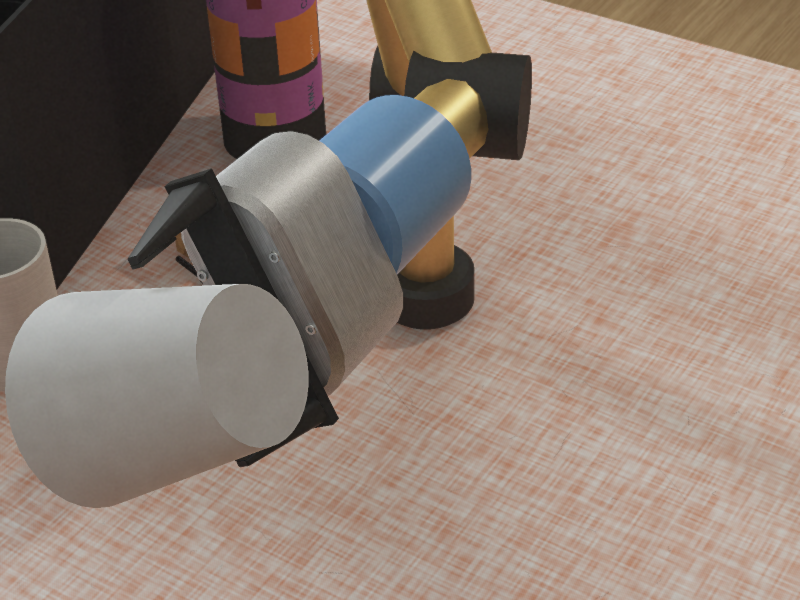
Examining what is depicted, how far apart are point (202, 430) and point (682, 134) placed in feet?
2.765

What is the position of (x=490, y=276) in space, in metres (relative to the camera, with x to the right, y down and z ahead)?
(0.068, -0.018, 1.175)

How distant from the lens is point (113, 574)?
37.74 inches

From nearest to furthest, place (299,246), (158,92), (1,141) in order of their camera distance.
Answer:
(299,246)
(1,141)
(158,92)

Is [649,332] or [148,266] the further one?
[148,266]

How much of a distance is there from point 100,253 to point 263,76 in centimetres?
19.1

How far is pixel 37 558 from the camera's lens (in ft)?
3.184

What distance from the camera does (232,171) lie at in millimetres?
641

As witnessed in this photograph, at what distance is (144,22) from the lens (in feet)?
4.123

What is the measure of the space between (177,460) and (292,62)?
71.8 centimetres

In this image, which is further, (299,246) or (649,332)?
(649,332)

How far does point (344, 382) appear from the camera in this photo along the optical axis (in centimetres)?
108.8

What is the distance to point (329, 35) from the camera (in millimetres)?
1465

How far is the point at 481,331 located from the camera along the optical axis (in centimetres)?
112.6

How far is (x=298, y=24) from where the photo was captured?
4.030ft

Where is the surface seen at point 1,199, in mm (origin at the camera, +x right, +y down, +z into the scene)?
(-287, -72, 1125)

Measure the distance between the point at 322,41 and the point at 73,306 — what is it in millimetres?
896

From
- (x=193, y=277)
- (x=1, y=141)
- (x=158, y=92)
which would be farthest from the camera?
(x=158, y=92)

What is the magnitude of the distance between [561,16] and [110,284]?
1.775ft

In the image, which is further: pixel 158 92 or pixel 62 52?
pixel 158 92

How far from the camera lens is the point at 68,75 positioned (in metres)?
1.143

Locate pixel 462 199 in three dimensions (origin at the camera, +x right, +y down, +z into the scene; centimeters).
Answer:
(3.0, -4.8, 73.7)

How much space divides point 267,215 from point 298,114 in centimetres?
66.4
